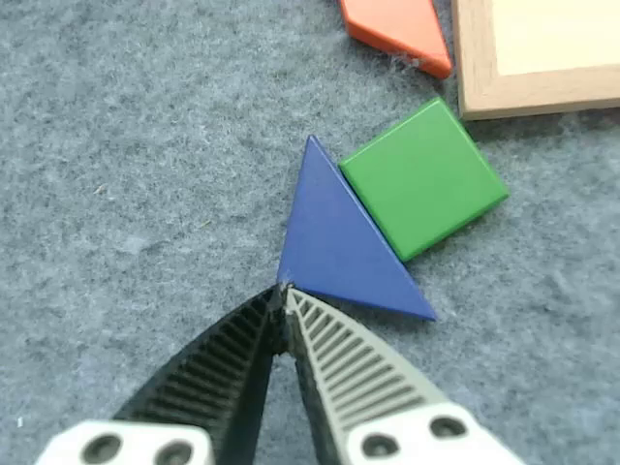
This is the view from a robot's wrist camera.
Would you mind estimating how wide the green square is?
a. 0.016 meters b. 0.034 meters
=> b.
